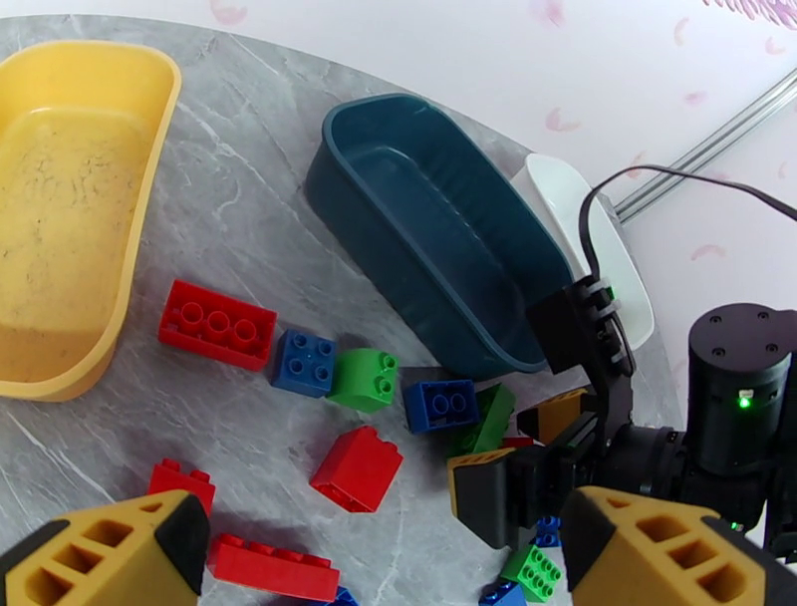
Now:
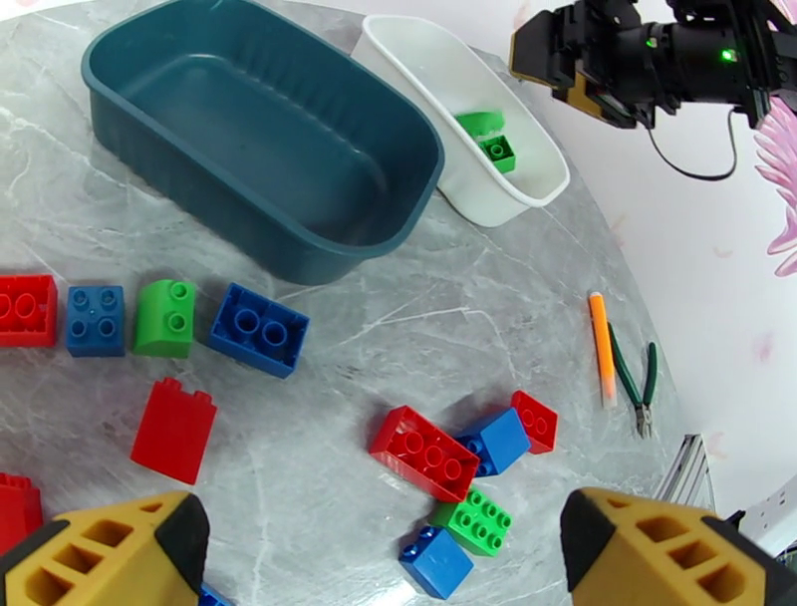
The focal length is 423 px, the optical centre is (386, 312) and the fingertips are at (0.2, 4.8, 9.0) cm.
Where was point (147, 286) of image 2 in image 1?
[354, 348]
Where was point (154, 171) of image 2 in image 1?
[360, 251]
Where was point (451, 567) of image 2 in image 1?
out of view
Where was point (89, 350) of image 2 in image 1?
[298, 386]
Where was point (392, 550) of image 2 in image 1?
[476, 594]
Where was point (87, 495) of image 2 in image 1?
[257, 504]
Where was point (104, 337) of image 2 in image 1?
[318, 380]
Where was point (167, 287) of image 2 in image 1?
[379, 356]
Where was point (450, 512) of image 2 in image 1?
[519, 567]
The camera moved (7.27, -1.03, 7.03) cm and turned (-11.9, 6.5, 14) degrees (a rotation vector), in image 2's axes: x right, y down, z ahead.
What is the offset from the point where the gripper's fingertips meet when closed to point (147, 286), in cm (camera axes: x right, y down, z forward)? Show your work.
Match in image 1: (354, 348)
Lens distortion: too large to triangulate
Depth by eye ~ 18.5 cm
Right of the camera ~ -12.0 cm
Down from the camera ~ -1.3 cm
Offset = (right, down, depth) - fingertips = (-12.0, -1.3, 18.5) - (0.2, 4.8, 9.0) = (-12.2, -6.1, 9.5) cm
Between the fingers? no
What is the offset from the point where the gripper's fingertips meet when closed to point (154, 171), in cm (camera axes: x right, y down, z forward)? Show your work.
Match in image 1: (360, 251)
Lens distortion: too large to triangulate
Depth by eye ~ 20.3 cm
Right of the camera ~ -13.3 cm
Down from the camera ~ -8.1 cm
Offset = (right, down, depth) - fingertips = (-13.3, -8.1, 20.3) - (0.2, 4.8, 9.0) = (-13.5, -12.9, 11.3) cm
Between the fingers? no
